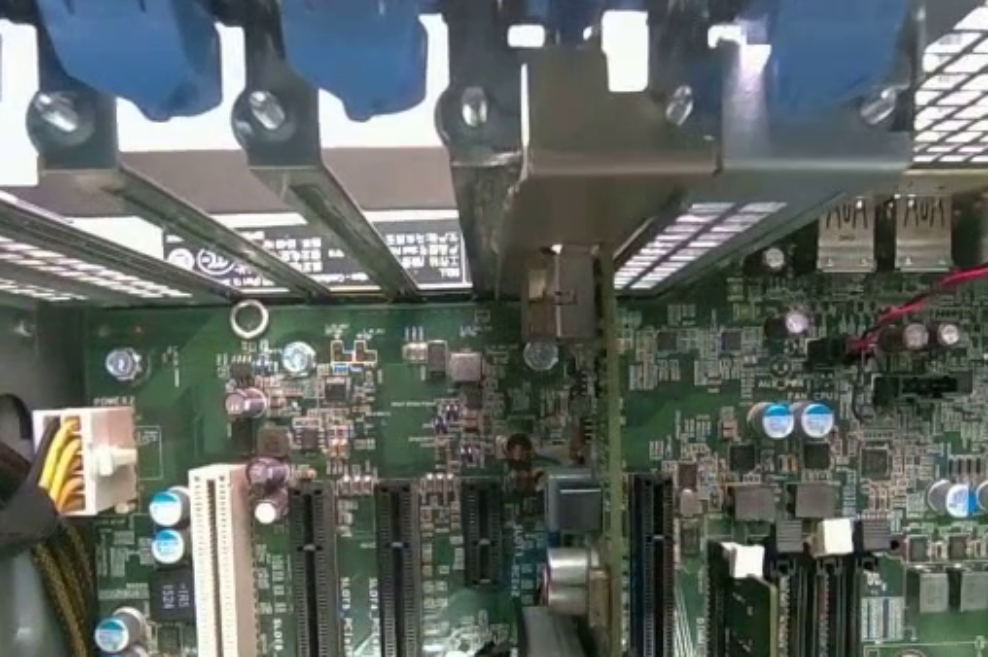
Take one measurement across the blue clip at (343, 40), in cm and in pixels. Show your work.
True span ≈ 1.2 cm
Edge pixels: (287, 48), (424, 30)
Span in pixels = √((424 − 287)² + (48 − 30)²) = 138 px
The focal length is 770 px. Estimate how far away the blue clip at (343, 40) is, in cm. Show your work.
Depth = focal length × true span ÷ span in pixels = 770 × 1.2 ÷ 138 = 6.7 cm
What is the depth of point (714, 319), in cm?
18.7
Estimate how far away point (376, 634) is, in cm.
18.8
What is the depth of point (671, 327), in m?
0.187
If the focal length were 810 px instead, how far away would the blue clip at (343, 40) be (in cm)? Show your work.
Depth = focal length × true span ÷ span in pixels = 810 × 1.2 ÷ 138 = 7.0 cm
